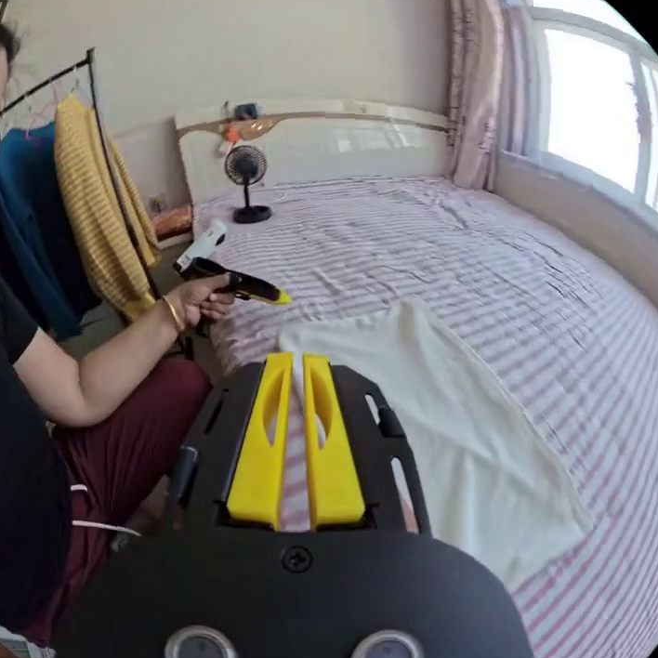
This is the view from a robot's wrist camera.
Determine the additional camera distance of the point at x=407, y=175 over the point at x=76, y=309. Close to 50 in.
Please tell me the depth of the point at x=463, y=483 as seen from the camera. Roughly 12 in from the viewpoint.
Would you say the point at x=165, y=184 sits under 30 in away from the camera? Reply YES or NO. NO
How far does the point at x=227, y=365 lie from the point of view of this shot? 20 in or so.
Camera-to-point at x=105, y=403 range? 14 in.
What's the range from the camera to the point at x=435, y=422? I'd say 15 in.
